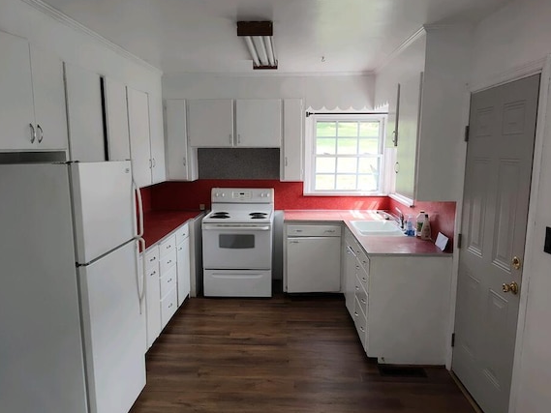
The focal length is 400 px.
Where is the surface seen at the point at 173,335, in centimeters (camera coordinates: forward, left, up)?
(360, 92, -117)

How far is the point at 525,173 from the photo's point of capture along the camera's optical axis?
207 cm

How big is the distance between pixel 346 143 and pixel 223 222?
173cm

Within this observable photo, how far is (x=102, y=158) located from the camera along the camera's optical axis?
292 cm

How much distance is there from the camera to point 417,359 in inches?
120

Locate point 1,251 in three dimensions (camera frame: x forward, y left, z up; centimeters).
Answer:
(193, 132, -22)

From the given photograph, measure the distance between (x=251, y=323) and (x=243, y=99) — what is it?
242 centimetres

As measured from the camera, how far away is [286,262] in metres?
4.38

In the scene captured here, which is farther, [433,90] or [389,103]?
[389,103]

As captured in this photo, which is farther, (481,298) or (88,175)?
(481,298)

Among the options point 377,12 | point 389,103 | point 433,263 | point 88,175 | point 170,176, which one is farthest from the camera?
point 170,176

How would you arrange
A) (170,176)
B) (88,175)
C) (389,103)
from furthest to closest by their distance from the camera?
1. (170,176)
2. (389,103)
3. (88,175)

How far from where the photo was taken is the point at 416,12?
2429 mm

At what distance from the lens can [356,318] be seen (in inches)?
140

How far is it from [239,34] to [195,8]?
0.40m

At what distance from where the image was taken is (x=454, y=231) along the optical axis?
2925mm

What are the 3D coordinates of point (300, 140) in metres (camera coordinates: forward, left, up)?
(4.49, -0.28, 0.74)

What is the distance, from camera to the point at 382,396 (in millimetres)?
2712

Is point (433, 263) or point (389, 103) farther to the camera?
point (389, 103)

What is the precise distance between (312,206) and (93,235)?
3.18 metres

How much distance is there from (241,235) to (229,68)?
69.7 inches

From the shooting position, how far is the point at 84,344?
2008mm

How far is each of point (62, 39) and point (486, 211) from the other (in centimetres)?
287
